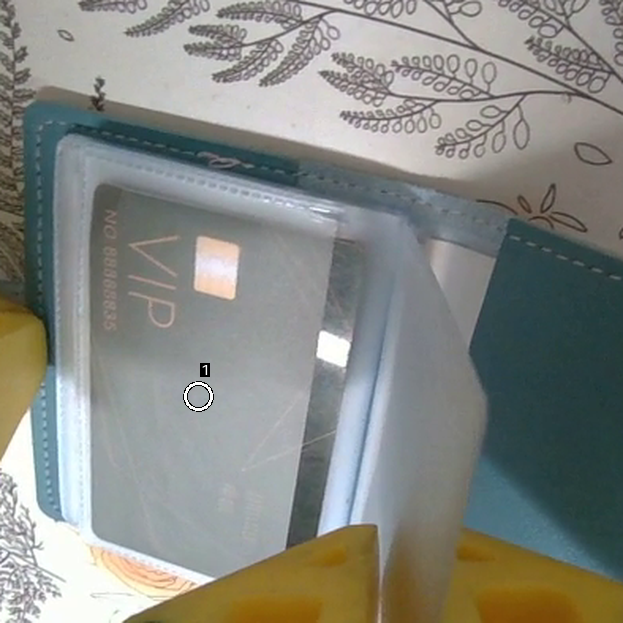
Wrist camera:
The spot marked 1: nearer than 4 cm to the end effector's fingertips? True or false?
False
